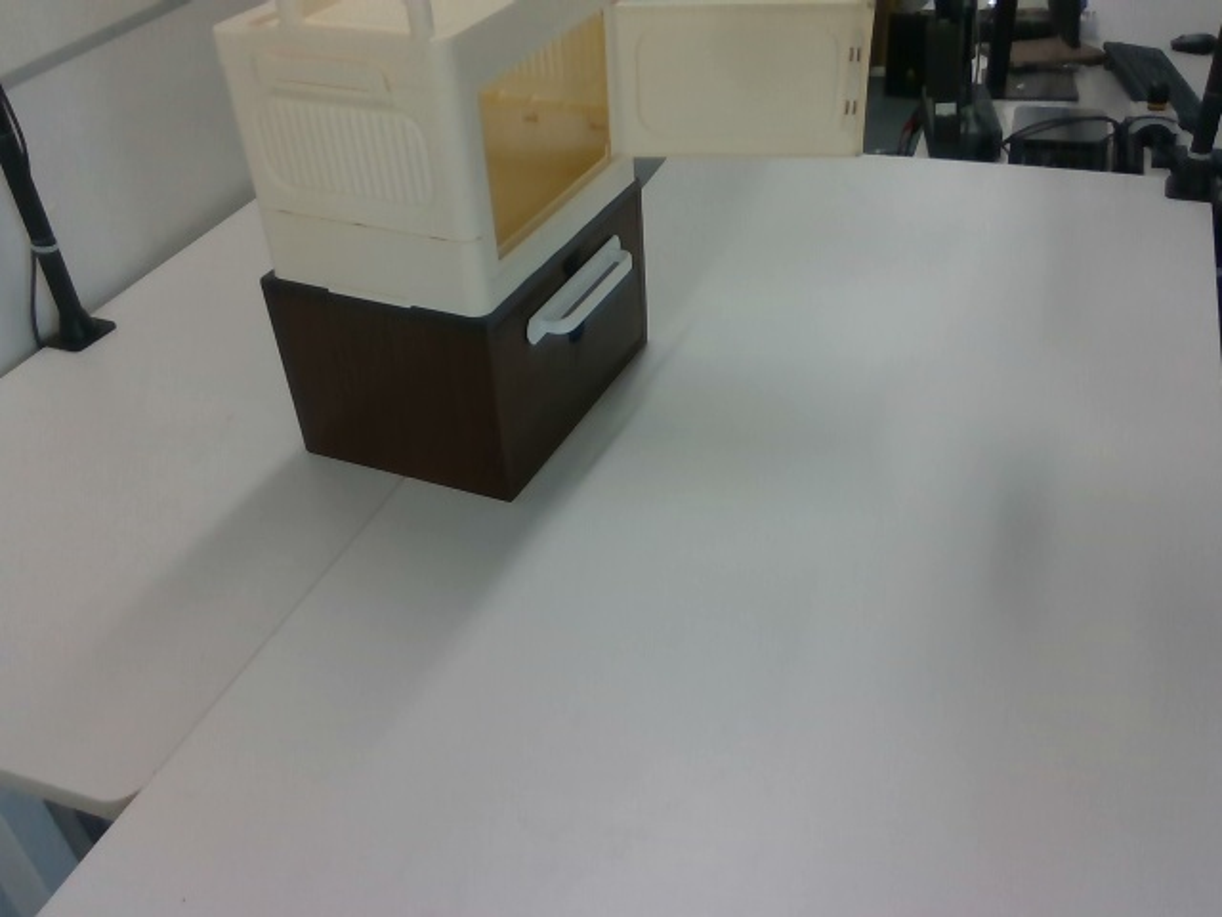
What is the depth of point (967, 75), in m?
1.035
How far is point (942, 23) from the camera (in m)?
0.914
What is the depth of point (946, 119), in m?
0.965
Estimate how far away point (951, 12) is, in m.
0.933
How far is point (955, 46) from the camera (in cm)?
91.6
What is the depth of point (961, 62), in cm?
94.9
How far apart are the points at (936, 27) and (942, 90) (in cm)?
4.9
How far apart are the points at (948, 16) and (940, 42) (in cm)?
3.5
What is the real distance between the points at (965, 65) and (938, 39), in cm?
4.4
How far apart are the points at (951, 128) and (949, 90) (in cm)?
4.2
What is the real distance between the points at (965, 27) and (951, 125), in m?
0.077
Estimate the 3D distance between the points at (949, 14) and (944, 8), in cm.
0.7
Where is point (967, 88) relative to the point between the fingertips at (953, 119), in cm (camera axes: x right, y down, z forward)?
1.9, -3.4, 2.3
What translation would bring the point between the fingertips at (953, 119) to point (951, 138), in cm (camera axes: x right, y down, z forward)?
-1.3, 2.7, -3.9
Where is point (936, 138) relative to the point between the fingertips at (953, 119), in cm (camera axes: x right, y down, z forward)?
-2.5, 2.6, -3.5
